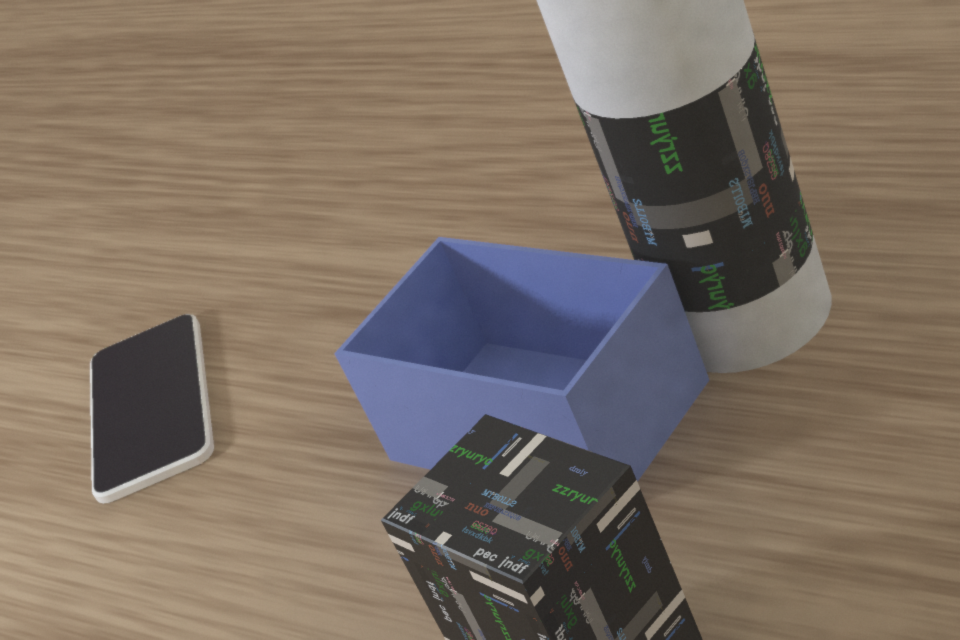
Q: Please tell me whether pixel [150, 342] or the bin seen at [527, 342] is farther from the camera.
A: pixel [150, 342]
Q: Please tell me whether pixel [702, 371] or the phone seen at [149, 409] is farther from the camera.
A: the phone seen at [149, 409]
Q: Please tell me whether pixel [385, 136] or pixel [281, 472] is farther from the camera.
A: pixel [385, 136]
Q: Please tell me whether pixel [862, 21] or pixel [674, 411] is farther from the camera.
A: pixel [862, 21]
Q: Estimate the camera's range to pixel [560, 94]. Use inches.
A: about 44.5 inches
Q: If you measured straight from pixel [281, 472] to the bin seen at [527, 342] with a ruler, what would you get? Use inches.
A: about 5.9 inches
